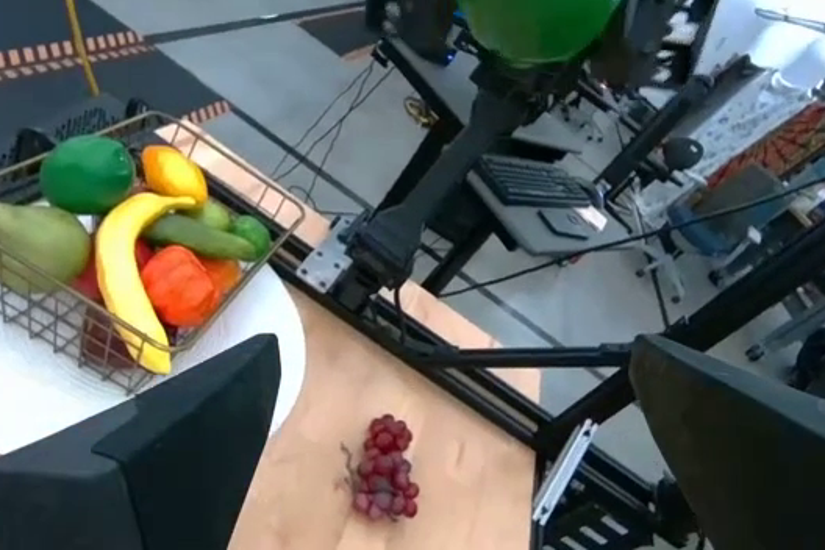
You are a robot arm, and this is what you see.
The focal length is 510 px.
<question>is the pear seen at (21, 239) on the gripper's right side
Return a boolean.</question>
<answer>False</answer>
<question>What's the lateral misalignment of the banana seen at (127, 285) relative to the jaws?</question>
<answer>0.258 m left</answer>
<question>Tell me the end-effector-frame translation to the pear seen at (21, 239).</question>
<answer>0.327 m left, 0.058 m down, 0.297 m forward</answer>
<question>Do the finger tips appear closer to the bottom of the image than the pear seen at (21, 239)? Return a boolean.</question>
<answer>True</answer>
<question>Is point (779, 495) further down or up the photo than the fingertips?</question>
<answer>Down</answer>
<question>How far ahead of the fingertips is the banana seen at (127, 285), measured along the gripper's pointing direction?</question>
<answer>0.316 m</answer>
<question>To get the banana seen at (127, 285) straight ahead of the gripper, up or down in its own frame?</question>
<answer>Down</answer>
